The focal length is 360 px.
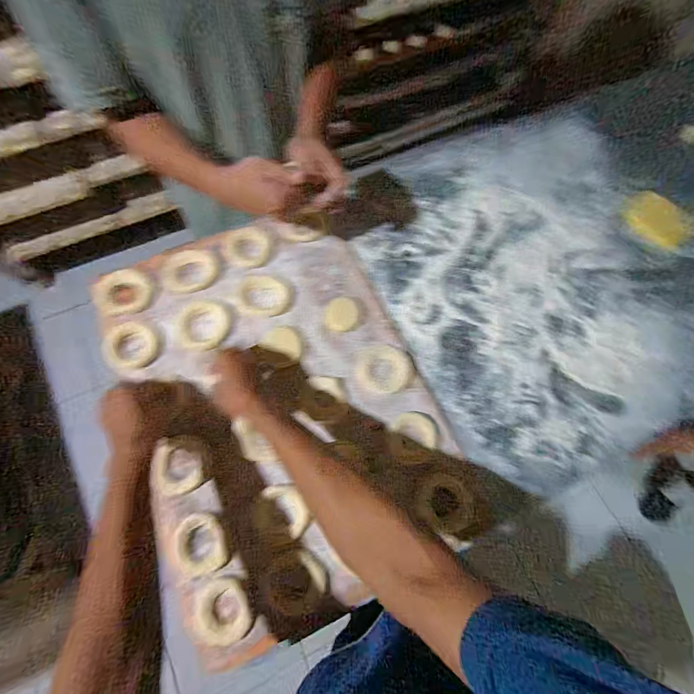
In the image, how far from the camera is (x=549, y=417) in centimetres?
54.1

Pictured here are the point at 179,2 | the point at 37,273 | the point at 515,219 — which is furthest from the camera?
the point at 37,273

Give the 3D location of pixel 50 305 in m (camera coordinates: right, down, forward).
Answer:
(-1.206, -0.168, 1.460)

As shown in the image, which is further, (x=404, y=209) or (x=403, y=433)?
(x=404, y=209)

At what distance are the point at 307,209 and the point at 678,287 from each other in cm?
63.6

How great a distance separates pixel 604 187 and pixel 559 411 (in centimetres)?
45.6

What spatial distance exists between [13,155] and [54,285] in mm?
482

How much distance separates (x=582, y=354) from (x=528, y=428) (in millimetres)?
160

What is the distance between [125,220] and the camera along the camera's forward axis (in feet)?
4.641

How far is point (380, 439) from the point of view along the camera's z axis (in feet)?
1.717

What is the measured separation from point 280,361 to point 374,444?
0.619 ft

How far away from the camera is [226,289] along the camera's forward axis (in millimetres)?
589

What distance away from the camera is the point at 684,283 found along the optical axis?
609 mm

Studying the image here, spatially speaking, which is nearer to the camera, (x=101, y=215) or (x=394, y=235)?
(x=394, y=235)

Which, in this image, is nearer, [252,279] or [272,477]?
[272,477]

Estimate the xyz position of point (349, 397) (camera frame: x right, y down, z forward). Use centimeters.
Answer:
(0.3, 7.5, 54.3)

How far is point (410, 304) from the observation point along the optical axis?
0.600 metres

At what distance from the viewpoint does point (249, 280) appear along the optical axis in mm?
599

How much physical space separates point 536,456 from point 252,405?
419 millimetres

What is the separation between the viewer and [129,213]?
4.620 ft

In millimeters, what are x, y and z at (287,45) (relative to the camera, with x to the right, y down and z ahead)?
(-89, -448, 534)

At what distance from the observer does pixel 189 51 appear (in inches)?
18.65

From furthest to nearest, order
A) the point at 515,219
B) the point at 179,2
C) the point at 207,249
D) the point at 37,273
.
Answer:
the point at 37,273 > the point at 515,219 > the point at 207,249 > the point at 179,2
